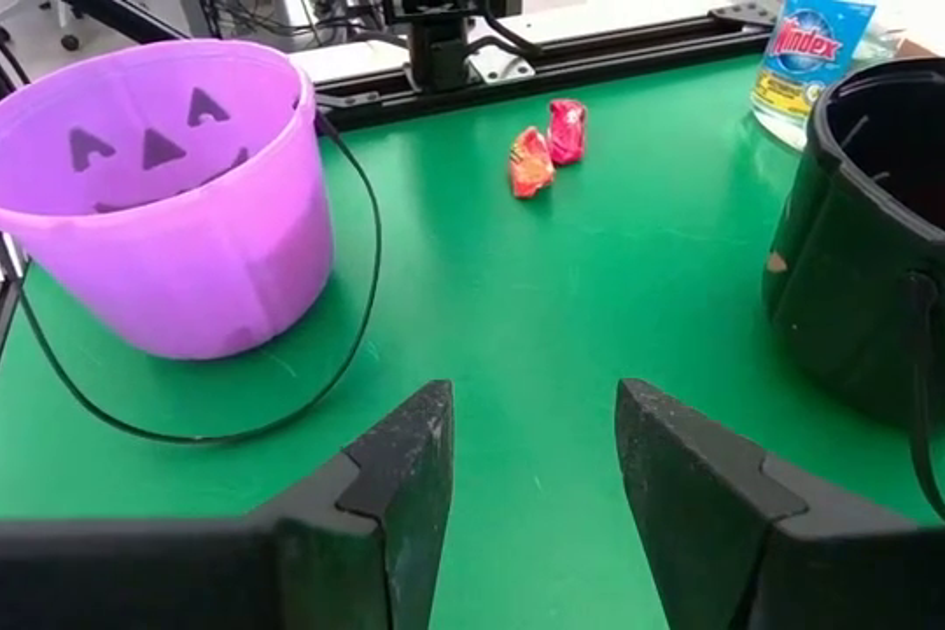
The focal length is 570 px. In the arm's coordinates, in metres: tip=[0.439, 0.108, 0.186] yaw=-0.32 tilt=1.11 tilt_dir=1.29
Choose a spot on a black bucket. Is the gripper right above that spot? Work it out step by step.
Black bucket: pixel (905, 273)
Going straight down, the gripper lands: below the picture
Gap right in the picture: about 0.157 m
Gap up in the picture: about 0.109 m
Picture right, in the arm's axes = (cos(yaw), sin(yaw)) = (cos(-0.32), sin(-0.32)) = (0.949, -0.315)
Picture up, in the arm's axes = (-sin(yaw), cos(yaw)) = (0.315, 0.949)
Move = gap right * picture right + gap up * picture up = 0.157 * (0.949, -0.315) + 0.109 * (0.315, 0.949) = (0.183, 0.054) m
Goal = tip + move = (0.439, 0.108) + (0.183, 0.054) = (0.622, 0.162) m
Distance to move = sqrt(0.183^2 + 0.054^2) = 0.191 m
Lined up (within 0.02 m)? 0.191 >= 0.02, so no
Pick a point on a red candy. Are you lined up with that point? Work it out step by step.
Red candy: pixel (566, 111)
Going straight down, the gripper lands: below the picture
Gap right in the picture: about 0.048 m
Gap up in the picture: about 0.406 m
Picture right, in the arm's axes = (cos(yaw), sin(yaw)) = (cos(-0.32), sin(-0.32)) = (0.949, -0.315)
Picture up, in the arm's axes = (-sin(yaw), cos(yaw)) = (0.315, 0.949)
Move = gap right * picture right + gap up * picture up = 0.048 * (0.949, -0.315) + 0.406 * (0.315, 0.949) = (0.173, 0.370) m
Goal = tip + move = (0.439, 0.108) + (0.173, 0.370) = (0.612, 0.478) m
Distance to move = sqrt(0.173^2 + 0.370^2) = 0.408 m
Lined up (within 0.02 m)? 0.408 >= 0.02, so no
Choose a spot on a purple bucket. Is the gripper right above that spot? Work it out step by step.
Purple bucket: pixel (139, 165)
Going straight down, the gripper lands: below the picture
Gap right in the picture: about -0.250 m
Gap up in the picture: about 0.265 m
Picture right, in the arm's axes = (cos(yaw), sin(yaw)) = (cos(-0.32), sin(-0.32)) = (0.949, -0.315)
Picture up, in the arm's axes = (-sin(yaw), cos(yaw)) = (0.315, 0.949)
Move = gap right * picture right + gap up * picture up = -0.250 * (0.949, -0.315) + 0.265 * (0.315, 0.949) = (-0.154, 0.330) m
Goal = tip + move = (0.439, 0.108) + (-0.154, 0.330) = (0.285, 0.438) m
Distance to move = sqrt((-0.154)^2 + 0.330^2) = 0.364 m
Lined up (within 0.02 m)? 0.364 >= 0.02, so no
